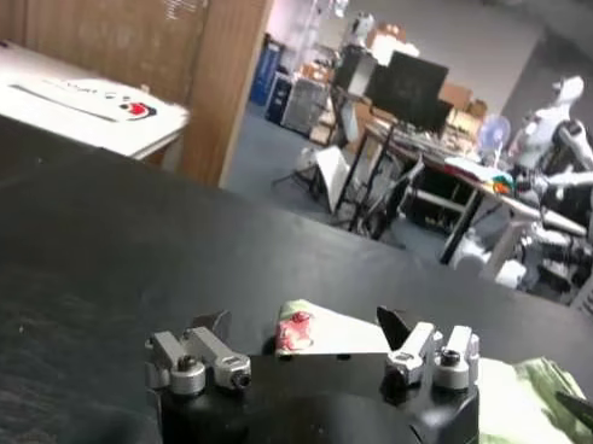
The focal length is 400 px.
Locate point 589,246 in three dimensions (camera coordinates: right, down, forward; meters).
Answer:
(1.136, 0.096, 1.541)

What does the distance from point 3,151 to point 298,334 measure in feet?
1.364

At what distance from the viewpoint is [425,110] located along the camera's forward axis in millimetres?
2101

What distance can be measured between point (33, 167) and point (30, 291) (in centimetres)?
23.5

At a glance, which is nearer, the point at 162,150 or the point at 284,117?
the point at 162,150

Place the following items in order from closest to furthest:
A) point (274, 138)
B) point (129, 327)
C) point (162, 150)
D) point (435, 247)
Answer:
point (129, 327), point (162, 150), point (435, 247), point (274, 138)

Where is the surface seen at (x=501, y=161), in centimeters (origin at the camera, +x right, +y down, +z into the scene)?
(152.7, -45.3, 296.4)

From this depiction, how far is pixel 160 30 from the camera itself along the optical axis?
4.011ft

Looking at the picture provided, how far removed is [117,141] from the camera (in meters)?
0.659

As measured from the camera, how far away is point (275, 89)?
21.381 feet

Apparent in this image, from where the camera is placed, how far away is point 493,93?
22.178 feet

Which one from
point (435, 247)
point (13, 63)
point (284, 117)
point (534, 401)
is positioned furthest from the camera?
point (284, 117)

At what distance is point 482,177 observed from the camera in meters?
1.791

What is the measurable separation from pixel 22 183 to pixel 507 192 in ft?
5.911

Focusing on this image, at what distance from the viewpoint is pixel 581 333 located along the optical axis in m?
0.580

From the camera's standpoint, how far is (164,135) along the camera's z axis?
821mm

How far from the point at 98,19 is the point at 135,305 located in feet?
3.945

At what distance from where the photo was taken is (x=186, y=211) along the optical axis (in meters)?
0.485

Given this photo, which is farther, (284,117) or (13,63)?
(284,117)

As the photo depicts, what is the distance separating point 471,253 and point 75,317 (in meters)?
2.843

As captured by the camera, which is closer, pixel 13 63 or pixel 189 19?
pixel 13 63

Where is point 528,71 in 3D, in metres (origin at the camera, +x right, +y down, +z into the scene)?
(3.847, -2.492, 6.601)

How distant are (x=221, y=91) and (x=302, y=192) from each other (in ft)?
8.180
